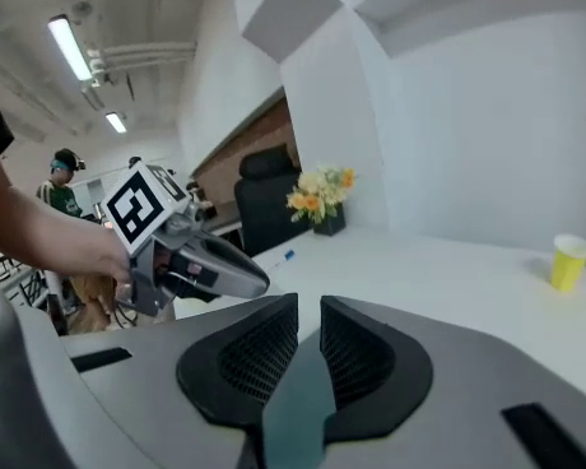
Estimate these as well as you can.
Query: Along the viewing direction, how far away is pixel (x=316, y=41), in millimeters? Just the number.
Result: 453
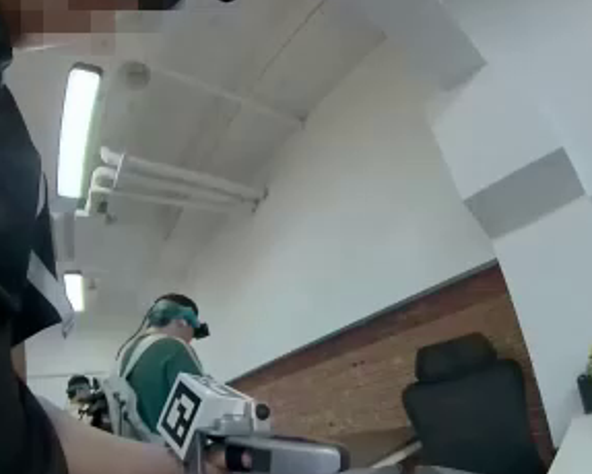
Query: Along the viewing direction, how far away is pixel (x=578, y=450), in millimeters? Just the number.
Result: 377
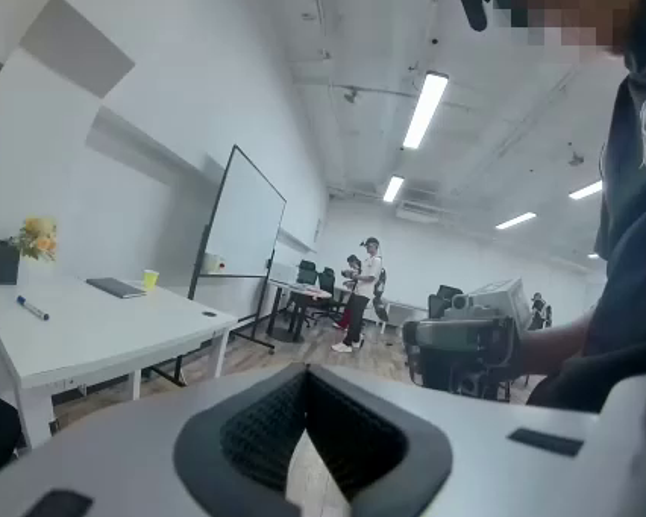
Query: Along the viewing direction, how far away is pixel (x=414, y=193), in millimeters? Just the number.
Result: 5108
